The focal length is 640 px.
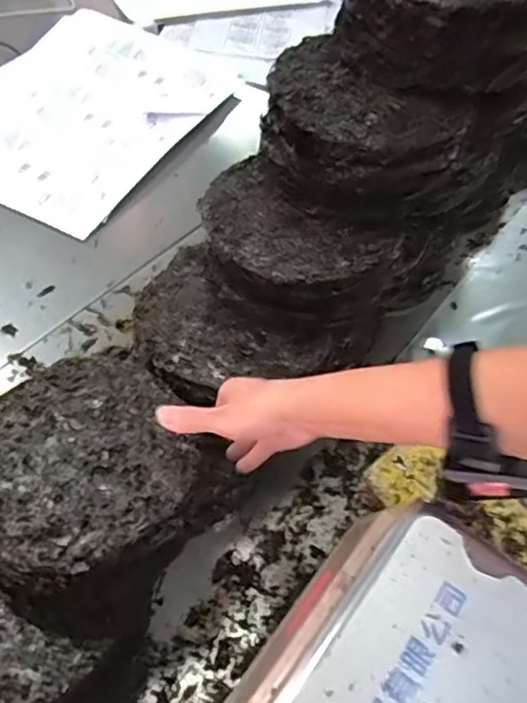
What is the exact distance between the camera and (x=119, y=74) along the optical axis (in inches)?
46.50

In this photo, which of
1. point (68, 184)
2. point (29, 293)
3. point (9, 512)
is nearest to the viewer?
point (9, 512)

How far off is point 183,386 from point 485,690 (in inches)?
14.49

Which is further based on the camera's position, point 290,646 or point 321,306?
point 321,306

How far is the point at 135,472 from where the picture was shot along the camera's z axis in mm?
571

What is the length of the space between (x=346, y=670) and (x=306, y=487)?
0.38 meters

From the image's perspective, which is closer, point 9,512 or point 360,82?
point 9,512

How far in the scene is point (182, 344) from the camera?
65.4 cm

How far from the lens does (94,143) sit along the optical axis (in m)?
1.09

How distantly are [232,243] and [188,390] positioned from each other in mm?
153

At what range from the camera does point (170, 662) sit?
65.2cm

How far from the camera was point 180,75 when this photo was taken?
1206 millimetres

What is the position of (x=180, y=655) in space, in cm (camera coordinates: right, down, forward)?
(-8.1, 29.6, 65.5)

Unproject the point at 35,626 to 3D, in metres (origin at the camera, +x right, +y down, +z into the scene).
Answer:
(-0.195, 0.235, 0.581)

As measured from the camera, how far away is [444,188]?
735 mm

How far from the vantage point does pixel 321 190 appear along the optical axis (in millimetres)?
649

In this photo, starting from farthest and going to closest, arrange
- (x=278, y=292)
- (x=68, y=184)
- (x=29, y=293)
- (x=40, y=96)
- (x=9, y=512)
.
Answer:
(x=40, y=96)
(x=68, y=184)
(x=29, y=293)
(x=278, y=292)
(x=9, y=512)

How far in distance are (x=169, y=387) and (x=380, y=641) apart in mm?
327

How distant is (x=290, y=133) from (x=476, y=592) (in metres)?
0.44

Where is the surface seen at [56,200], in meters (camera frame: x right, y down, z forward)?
(-0.321, -0.235, 1.006)

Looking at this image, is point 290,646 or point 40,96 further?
point 40,96

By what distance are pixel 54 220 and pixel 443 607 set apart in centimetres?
79.8

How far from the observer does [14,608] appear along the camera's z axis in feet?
1.93
